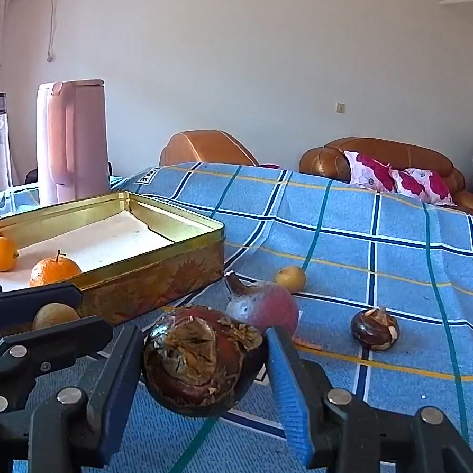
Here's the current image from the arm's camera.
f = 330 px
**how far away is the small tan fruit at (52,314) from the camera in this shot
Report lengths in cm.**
13.8 centimetres

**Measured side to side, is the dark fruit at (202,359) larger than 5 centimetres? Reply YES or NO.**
NO

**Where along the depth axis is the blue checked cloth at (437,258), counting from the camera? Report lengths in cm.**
33.0 centimetres

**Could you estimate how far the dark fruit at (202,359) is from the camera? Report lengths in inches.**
4.0 inches

